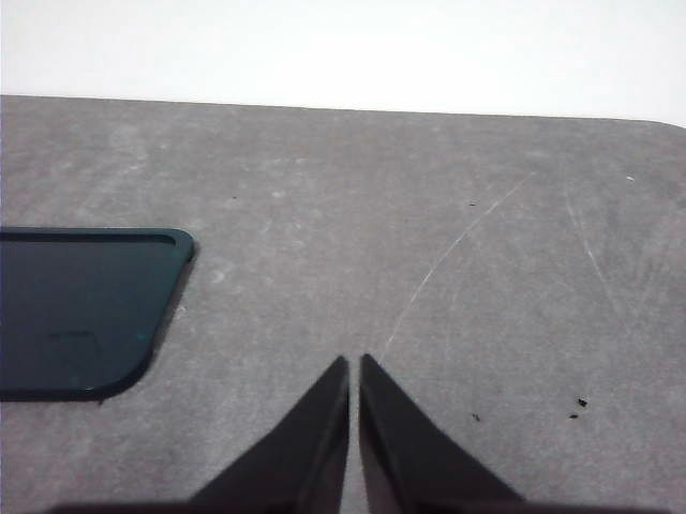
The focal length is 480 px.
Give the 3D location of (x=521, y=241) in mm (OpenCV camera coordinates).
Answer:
(143, -12, 406)

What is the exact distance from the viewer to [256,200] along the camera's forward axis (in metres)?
0.44

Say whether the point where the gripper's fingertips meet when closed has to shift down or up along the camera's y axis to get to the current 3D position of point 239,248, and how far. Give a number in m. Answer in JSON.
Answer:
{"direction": "up", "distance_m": 0.035}

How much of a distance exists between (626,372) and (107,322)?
311 millimetres

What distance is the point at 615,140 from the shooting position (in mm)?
630

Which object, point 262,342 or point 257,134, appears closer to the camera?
point 262,342

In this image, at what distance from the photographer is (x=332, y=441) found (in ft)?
0.30

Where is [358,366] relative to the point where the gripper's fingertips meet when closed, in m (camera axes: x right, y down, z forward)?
(0.003, 0.035, 0.156)

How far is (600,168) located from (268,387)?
0.47 m

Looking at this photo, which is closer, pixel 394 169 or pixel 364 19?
pixel 394 169

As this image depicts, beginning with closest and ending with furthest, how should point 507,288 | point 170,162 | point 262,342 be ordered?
point 262,342, point 507,288, point 170,162

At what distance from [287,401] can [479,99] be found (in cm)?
55.0

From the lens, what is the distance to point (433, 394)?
264 millimetres

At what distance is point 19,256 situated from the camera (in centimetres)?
34.8

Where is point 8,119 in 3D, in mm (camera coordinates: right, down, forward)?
(-416, -165, 586)

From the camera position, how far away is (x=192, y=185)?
461 mm

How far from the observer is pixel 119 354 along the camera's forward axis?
0.27 m

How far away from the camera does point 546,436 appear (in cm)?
24.6

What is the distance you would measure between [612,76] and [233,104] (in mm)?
518

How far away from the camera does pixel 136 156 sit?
0.51m

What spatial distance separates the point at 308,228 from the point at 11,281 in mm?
211

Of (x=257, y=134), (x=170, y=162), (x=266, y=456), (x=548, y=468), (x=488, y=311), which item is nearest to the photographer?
(x=266, y=456)

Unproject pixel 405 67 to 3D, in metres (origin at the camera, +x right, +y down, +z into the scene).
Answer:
(0.072, -0.251, 0.648)

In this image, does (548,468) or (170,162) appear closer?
(548,468)

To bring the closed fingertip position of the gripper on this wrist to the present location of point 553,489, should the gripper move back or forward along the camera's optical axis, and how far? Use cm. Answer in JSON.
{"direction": "forward", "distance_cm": 9.9}

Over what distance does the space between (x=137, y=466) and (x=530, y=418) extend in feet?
0.64

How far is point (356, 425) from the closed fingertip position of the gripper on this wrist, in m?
0.14
